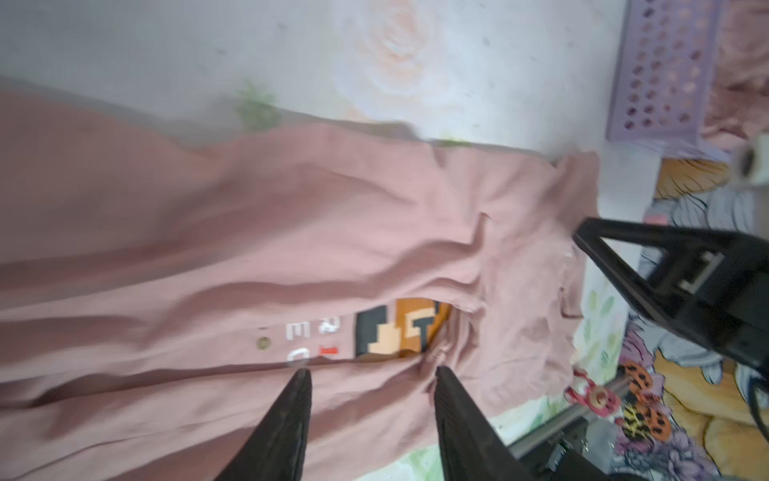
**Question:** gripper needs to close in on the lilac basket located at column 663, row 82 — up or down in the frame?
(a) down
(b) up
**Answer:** (b) up

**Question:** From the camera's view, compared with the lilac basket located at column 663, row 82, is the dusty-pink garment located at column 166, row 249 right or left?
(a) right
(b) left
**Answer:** (b) left

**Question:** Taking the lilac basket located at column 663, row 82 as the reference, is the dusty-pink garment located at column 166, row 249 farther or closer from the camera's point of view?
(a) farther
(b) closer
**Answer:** (b) closer

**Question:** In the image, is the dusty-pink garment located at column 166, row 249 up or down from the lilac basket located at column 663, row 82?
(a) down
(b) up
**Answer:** (a) down

